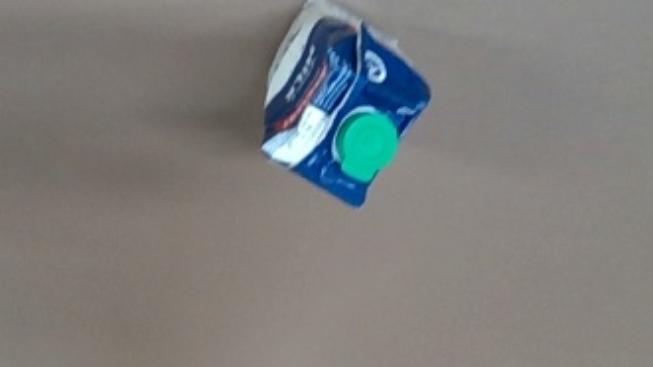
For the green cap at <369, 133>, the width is 31 millimetres.
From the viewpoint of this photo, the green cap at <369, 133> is 390 millimetres away.
